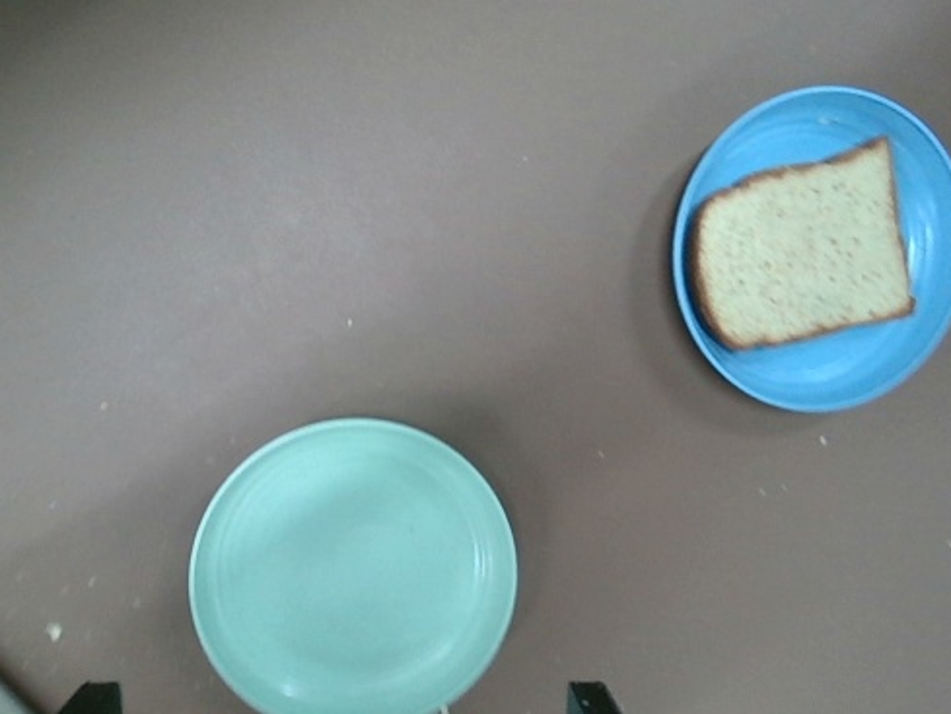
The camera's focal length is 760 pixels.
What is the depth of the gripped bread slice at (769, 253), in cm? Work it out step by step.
Physical size ~ 13.9 cm
Edge pixels: (690, 272), (897, 225)
Size in pixels = sqrt((897 - 690)**2 + (272 - 225)**2) = 212 px
Depth = focal length * physical size / size in pixels = 760 * 13.9 / 212 = 49.8 cm
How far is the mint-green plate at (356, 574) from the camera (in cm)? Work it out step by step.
Physical size ~ 19.9 cm
Edge pixels: (191, 577), (516, 577)
Size in pixels = 516 - 191 = 325 px
Depth = focal length * physical size / size in pixels = 760 * 19.9 / 325 = 46.5 cm
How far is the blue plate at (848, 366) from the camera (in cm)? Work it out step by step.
Physical size ~ 20.1 cm
Edge pixels: (821, 88), (821, 411)
Size in pixels = 411 - 88 = 323 px
Depth = focal length * physical size / size in pixels = 760 * 20.1 / 323 = 47.3 cm
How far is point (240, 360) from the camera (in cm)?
45.8
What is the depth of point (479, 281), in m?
0.47
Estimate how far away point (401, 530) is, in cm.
47.5
